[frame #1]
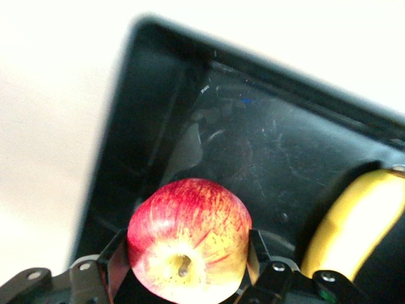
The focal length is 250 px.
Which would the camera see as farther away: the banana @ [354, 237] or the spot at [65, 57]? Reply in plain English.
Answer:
The more distant is the spot at [65, 57].
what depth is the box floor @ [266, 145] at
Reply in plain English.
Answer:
That's 0.24 m.
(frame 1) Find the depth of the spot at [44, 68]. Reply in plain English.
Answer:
Maybe 0.26 m.
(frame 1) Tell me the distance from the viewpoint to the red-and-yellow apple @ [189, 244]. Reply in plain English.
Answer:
About 0.12 m from the camera.
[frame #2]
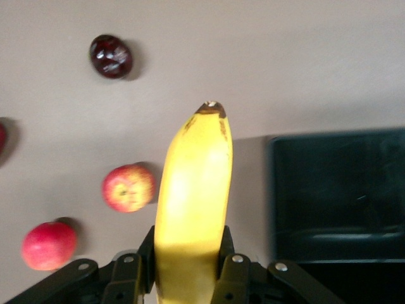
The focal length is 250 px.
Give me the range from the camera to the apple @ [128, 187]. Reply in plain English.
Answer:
The apple @ [128, 187] sits about 0.35 m away.
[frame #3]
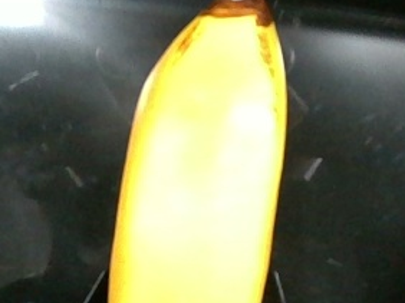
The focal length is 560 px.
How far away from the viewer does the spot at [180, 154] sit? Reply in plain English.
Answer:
The spot at [180, 154] sits about 0.13 m away.
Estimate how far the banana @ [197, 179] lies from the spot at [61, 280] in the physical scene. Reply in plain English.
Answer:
approx 0.08 m
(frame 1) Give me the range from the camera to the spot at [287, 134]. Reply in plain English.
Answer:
Depth: 0.23 m.
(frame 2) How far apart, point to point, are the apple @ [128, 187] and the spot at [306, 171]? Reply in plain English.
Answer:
That's roughly 0.27 m.
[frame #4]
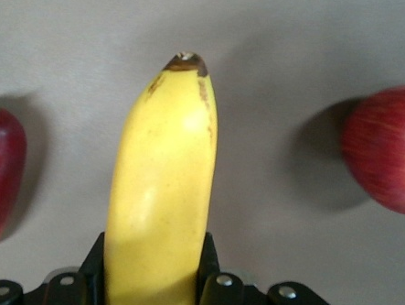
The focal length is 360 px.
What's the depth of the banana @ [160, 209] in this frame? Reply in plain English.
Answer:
Roughly 0.12 m.
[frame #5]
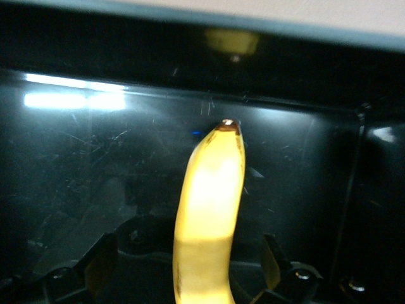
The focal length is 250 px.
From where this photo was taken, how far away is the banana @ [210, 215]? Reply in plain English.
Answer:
Estimated at 0.14 m.
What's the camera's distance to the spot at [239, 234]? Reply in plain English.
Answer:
Roughly 0.18 m from the viewpoint.
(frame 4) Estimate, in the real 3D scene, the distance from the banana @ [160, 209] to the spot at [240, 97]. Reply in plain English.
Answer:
Around 0.13 m.
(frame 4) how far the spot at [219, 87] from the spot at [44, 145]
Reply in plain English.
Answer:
Close to 0.13 m.
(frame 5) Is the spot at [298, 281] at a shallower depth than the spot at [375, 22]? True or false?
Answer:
True.
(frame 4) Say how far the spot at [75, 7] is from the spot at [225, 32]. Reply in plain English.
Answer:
roughly 0.10 m
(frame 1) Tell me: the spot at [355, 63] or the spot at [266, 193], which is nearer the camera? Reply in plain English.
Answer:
The spot at [355, 63] is closer.
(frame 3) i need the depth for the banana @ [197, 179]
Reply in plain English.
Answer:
0.13 m, roughly.
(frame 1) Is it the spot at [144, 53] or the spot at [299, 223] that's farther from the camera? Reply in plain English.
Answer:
The spot at [299, 223], I'd say.
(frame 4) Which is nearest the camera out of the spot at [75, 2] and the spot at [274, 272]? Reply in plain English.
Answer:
the spot at [75, 2]
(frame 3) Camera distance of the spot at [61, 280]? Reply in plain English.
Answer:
The depth is 0.18 m.
